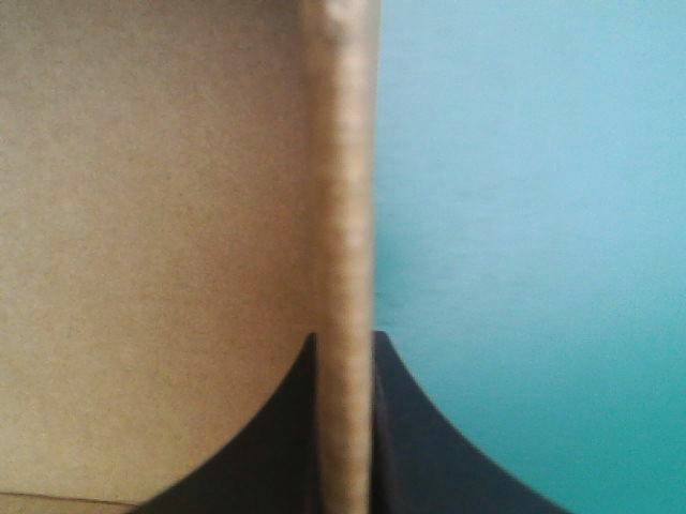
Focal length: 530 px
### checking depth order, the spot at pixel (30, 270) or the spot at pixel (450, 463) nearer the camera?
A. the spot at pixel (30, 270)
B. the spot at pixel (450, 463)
B. the spot at pixel (450, 463)

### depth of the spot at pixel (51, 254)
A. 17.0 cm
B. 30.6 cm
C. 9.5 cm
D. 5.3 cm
A. 17.0 cm

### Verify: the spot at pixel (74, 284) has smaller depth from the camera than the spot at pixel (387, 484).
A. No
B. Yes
A. No

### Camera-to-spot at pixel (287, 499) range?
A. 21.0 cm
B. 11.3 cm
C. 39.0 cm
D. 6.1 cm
D. 6.1 cm

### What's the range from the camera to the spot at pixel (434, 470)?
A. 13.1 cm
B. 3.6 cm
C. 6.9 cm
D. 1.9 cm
C. 6.9 cm

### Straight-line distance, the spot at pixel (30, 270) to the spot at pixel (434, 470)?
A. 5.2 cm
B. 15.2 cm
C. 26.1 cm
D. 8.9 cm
B. 15.2 cm

